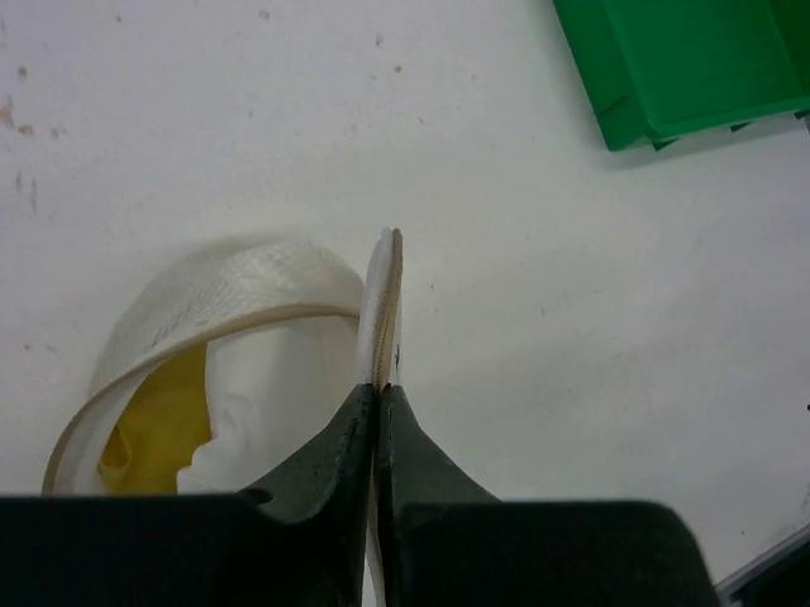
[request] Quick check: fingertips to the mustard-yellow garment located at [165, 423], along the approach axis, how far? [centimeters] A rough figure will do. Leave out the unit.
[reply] 6
